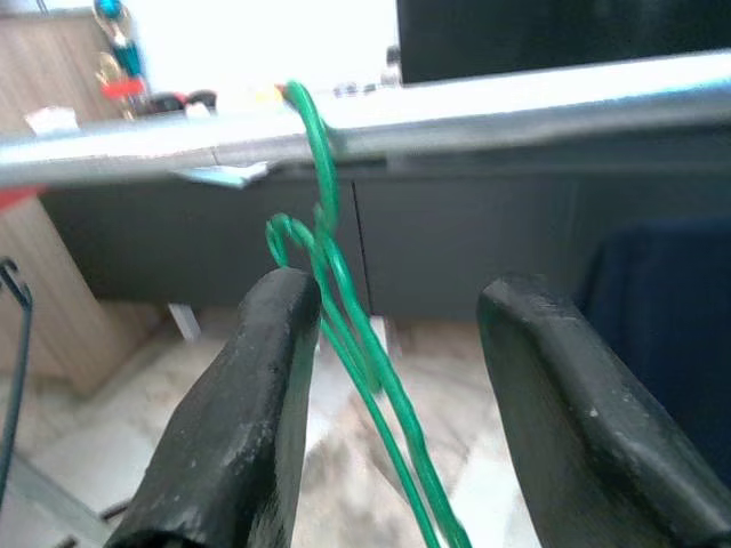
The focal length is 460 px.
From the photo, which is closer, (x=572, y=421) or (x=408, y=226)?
(x=572, y=421)

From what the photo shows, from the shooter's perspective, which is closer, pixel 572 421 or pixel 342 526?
pixel 572 421

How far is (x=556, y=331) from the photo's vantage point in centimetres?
7.2

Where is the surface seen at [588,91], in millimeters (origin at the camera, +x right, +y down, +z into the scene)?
(69, -58, 142)

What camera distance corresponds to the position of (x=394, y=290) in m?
0.958

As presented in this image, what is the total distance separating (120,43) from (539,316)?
1.480 meters

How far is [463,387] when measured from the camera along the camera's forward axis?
3.575ft

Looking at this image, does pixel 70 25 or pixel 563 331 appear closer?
pixel 563 331

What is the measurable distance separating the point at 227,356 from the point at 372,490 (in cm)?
94.6

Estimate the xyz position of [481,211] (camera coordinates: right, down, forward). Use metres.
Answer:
(0.208, -0.119, 0.825)

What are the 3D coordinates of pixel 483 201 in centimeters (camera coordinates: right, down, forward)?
(20.9, -13.5, 81.5)

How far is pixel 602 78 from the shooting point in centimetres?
14.1

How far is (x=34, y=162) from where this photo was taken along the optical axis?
0.185m

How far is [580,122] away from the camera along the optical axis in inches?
5.74

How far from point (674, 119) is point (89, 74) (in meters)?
1.432

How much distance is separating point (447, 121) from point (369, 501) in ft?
2.944

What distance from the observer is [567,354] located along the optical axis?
6.8 cm

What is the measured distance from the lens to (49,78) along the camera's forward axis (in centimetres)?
111.0

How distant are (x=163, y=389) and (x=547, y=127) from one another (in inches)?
49.18

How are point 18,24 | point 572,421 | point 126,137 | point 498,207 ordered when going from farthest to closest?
point 18,24 → point 498,207 → point 126,137 → point 572,421

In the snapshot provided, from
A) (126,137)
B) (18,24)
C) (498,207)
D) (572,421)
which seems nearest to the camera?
(572,421)

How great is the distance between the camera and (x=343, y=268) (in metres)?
0.155

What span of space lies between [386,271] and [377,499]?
0.449 metres
